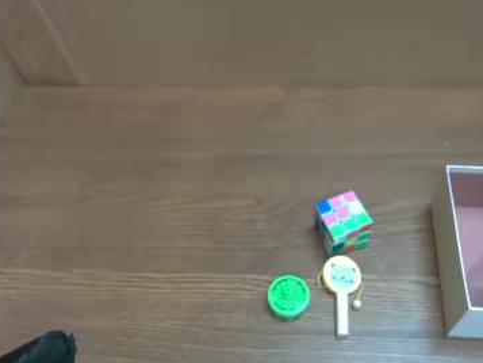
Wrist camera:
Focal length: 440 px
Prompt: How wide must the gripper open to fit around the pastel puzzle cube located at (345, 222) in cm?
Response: around 6.6 centimetres

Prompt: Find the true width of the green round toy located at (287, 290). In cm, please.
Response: around 5.2 centimetres

